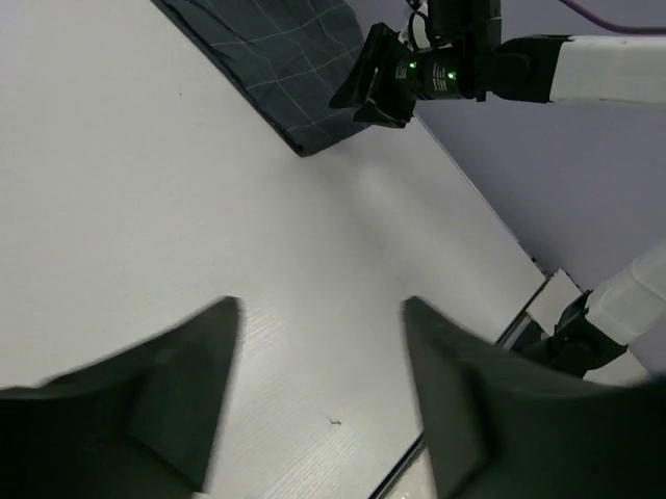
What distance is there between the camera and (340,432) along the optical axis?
0.398 meters

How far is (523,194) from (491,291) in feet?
0.816

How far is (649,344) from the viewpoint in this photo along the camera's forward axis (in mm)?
721

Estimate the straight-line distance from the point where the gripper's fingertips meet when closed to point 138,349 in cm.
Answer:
6.9

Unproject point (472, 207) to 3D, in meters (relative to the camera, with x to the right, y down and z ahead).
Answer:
(0.247, -0.087, 0.734)

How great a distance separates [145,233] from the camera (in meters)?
0.390

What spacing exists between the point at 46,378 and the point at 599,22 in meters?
0.825

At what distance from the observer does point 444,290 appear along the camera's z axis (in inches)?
22.83

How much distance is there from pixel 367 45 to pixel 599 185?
1.546 ft

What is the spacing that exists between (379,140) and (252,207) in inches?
11.87

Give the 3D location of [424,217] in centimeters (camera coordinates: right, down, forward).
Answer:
(13.9, -5.9, 64.2)

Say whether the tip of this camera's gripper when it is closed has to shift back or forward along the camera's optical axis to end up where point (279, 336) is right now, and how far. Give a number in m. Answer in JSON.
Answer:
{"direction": "forward", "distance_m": 0.266}

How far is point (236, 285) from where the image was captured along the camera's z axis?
0.418 m

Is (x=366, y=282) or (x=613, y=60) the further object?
(x=366, y=282)

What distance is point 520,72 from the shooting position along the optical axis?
387mm

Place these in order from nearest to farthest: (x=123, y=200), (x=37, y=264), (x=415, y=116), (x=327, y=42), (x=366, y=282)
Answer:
(x=37, y=264) < (x=123, y=200) < (x=366, y=282) < (x=327, y=42) < (x=415, y=116)

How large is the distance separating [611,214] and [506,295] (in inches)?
9.62

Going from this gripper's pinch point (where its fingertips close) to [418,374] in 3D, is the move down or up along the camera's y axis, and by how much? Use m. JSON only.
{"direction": "down", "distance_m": 0.018}

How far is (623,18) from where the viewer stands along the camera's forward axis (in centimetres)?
59.6

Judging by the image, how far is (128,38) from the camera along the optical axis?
1.679ft

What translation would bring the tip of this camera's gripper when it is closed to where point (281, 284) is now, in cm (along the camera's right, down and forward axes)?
(-5.4, 1.6, 29.8)

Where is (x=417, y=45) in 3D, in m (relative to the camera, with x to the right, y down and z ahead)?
(0.100, -0.256, 0.492)

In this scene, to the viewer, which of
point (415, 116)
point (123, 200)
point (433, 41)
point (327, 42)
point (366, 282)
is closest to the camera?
point (123, 200)

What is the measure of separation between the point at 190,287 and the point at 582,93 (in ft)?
1.328

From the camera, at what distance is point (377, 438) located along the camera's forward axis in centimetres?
41.5

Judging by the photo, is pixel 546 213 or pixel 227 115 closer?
pixel 227 115

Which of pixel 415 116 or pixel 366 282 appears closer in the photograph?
pixel 366 282
